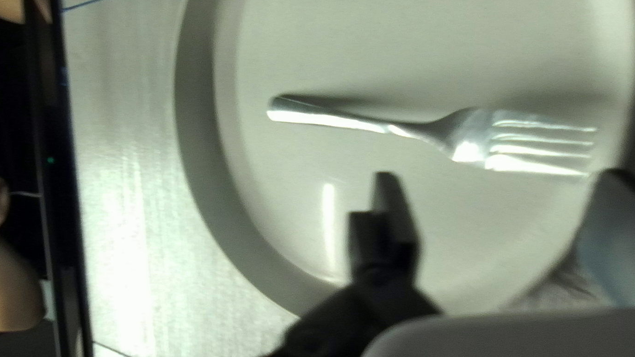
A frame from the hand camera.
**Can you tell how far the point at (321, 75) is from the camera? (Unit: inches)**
roughly 10.6 inches

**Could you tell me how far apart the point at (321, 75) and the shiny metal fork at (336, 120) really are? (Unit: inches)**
roughly 1.0 inches

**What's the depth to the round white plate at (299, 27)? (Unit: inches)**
roughly 10.8 inches

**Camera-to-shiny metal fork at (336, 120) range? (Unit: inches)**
roughly 10.4 inches

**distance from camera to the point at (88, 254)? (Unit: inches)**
roughly 17.4 inches

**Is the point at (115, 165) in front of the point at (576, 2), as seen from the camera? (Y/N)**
N

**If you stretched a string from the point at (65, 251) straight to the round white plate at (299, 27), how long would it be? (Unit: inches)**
roughly 13.0 inches

